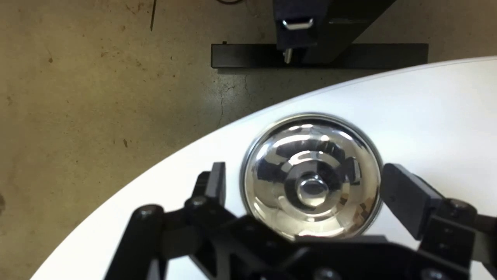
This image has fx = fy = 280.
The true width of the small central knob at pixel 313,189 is 0.7 in.
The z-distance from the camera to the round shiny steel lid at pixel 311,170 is 7.1 in.
